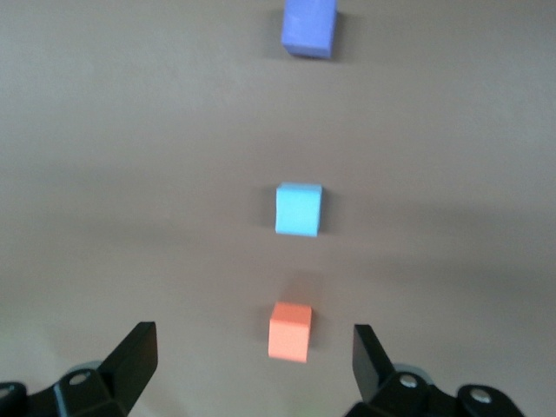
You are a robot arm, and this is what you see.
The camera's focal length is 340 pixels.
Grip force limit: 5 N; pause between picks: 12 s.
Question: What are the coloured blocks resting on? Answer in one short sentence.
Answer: The blocks are resting on a plain greyish surface.

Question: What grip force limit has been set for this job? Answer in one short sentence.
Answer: The grip force limit is set to 5 N.

Question: Measure the gap from the fingertips to the purple block near (308,26).
Answer: The gap is 15 in.

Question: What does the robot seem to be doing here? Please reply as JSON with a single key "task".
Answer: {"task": "approaching coloured blocks, possibly to pick one up"}

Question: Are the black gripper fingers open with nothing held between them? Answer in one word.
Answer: Yes

Question: In this image, how far are the gripper's fingertips from the orange block near (290,331)?
Answer: Roughly 15 in.

Question: In your own frame, how far and which ways do you need to move to touch the blue block near (298,208)?
Answer: Go 2 in right, 1 in up and 12 in forward.

